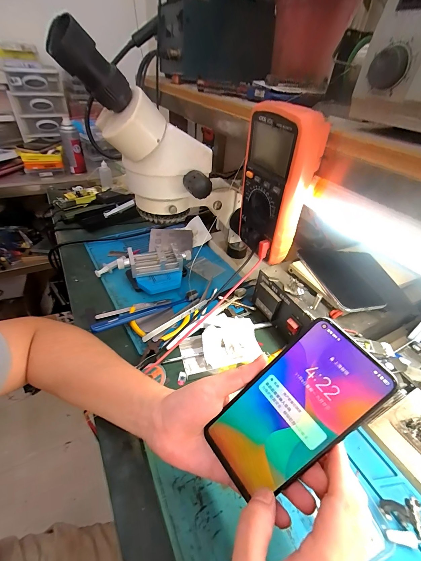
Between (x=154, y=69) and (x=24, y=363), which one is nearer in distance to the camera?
(x=24, y=363)

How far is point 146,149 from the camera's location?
1.040 feet

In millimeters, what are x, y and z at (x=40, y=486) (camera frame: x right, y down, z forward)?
(-563, 684, 849)

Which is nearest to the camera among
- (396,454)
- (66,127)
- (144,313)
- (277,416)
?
(277,416)

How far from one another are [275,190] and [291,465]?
270 millimetres

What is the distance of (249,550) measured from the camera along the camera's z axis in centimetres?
16.8

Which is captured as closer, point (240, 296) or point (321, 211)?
point (321, 211)

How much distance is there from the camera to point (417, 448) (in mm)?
317

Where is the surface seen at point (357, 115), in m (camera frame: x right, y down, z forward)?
(0.149, -0.167, 0.259)

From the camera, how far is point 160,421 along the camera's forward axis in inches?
9.66

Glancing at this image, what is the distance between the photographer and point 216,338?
1.332 ft

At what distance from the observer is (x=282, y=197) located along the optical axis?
0.292 metres

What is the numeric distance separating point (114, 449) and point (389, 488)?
30.6 cm

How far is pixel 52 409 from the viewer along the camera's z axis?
1.016 metres

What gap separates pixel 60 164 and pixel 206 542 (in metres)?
0.957

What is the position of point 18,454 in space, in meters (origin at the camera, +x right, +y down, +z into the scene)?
(-0.677, 0.615, 0.904)

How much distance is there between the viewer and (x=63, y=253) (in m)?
0.564

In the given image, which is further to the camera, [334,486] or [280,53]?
[280,53]

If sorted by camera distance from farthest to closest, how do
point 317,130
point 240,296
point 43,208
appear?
point 43,208
point 240,296
point 317,130

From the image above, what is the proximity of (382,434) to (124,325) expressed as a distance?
0.387 metres

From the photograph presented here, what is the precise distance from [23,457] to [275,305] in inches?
42.34

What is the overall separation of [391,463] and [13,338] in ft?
1.566

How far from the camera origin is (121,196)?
74.1cm
